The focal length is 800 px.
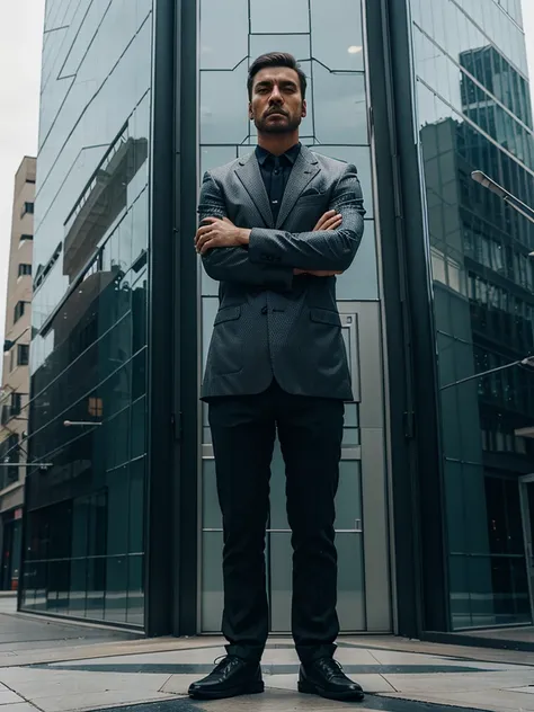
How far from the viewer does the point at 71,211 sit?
1978cm

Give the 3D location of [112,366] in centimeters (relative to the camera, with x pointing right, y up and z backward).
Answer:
(-288, -20, -1494)

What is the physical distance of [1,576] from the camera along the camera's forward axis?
163 ft

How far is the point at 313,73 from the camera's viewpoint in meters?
13.5

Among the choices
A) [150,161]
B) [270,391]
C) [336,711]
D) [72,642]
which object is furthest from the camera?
[150,161]

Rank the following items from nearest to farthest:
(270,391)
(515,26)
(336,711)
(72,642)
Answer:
(336,711) → (270,391) → (72,642) → (515,26)

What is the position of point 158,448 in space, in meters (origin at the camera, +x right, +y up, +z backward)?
(-1.60, -1.37, -11.82)

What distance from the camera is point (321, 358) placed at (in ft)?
10.3

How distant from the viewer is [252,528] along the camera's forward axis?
10.2 ft

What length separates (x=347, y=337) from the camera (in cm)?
1247

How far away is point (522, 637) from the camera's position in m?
11.1

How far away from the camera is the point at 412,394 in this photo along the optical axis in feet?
38.8

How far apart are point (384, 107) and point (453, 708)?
11.9 m

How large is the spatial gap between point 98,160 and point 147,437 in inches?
297

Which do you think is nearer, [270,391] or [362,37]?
[270,391]

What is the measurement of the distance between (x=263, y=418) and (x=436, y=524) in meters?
8.89

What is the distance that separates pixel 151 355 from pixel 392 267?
3.97 metres

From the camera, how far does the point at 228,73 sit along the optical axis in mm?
13414

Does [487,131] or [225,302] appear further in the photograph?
[487,131]

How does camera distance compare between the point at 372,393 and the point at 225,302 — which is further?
the point at 372,393

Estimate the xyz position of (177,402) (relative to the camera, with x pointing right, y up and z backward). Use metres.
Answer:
(-1.33, -0.70, -11.95)

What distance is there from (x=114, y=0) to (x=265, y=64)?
14982 millimetres

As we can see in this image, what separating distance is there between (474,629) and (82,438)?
912cm
